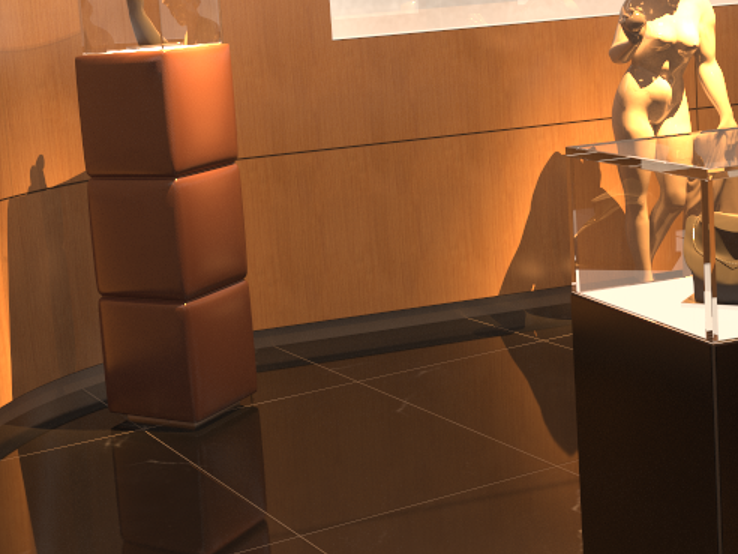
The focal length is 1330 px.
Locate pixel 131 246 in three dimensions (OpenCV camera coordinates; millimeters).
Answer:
(-935, -116, 5181)

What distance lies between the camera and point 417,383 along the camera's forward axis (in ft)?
18.8

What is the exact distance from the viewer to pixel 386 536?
4.16m

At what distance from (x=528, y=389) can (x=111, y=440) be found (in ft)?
5.60

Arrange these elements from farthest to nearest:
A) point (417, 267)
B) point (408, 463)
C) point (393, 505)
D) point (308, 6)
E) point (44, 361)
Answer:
point (417, 267), point (308, 6), point (44, 361), point (408, 463), point (393, 505)

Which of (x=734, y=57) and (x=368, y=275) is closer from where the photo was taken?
(x=368, y=275)

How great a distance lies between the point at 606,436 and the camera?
340 cm

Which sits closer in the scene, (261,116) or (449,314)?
(261,116)

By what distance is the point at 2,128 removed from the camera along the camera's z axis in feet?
17.5

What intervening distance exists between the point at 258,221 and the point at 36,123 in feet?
4.05

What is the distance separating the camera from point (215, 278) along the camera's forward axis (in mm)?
5292

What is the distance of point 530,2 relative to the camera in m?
6.60

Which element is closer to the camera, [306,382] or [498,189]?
[306,382]

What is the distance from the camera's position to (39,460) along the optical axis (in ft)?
16.5

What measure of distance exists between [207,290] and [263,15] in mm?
1545

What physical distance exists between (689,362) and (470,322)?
3.73 metres

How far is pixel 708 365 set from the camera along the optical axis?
2935 mm

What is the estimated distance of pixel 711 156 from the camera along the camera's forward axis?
3027 millimetres

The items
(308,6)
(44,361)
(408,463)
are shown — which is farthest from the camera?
(308,6)

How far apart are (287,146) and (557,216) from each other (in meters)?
1.48

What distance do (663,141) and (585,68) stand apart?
3.49m

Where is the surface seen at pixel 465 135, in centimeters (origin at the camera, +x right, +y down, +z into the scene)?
(47, -70, 659)

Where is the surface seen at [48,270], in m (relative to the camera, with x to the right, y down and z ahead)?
(-1.38, -0.02, 5.64)
